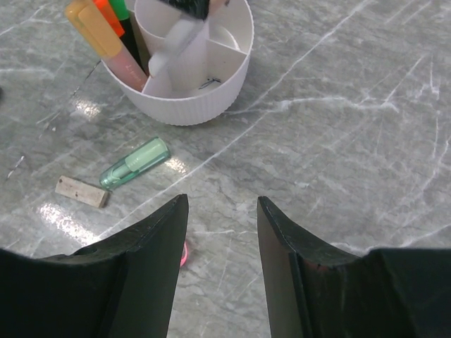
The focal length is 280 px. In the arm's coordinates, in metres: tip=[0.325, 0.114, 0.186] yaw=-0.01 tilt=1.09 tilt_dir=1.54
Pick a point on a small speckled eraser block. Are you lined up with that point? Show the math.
Small speckled eraser block: at (71, 188)
Spot straight below the gripper: (222, 215)
Offset right in the image ≈ -0.168 m
Offset up in the image ≈ 0.028 m
Image right, in the arm's axes = (cos(yaw), sin(yaw)) = (cos(-0.01), sin(-0.01)) = (1.000, -0.010)
Image up, in the arm's axes = (-sin(yaw), cos(yaw)) = (0.010, 1.000)
Move = offset right × image right + offset up × image up = -0.168 × (1.000, -0.010) + 0.028 × (0.010, 1.000) = (-0.168, 0.030) m
Goal = tip + move = (0.325, 0.114) + (-0.168, 0.030) = (0.157, 0.144) m
Distance to move = √((-0.168)² + 0.030²) = 0.171 m
Lined up (within 0.02 m)? 0.171 ≥ 0.02, so no
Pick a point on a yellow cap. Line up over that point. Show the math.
Yellow cap: at (82, 13)
Spot straight below the gripper: (222, 215)
Offset right in the image ≈ -0.106 m
Offset up in the image ≈ 0.143 m
Image right, in the arm's axes = (cos(yaw), sin(yaw)) = (cos(-0.01), sin(-0.01)) = (1.000, -0.010)
Image up, in the arm's axes = (-sin(yaw), cos(yaw)) = (0.010, 1.000)
Move = offset right × image right + offset up × image up = -0.106 × (1.000, -0.010) + 0.143 × (0.010, 1.000) = (-0.105, 0.144) m
Goal = tip + move = (0.325, 0.114) + (-0.105, 0.144) = (0.220, 0.258) m
Distance to move = √((-0.105)² + 0.144²) = 0.178 m
Lined up to begin with (within 0.02 m)? 0.178 ≥ 0.02, so no
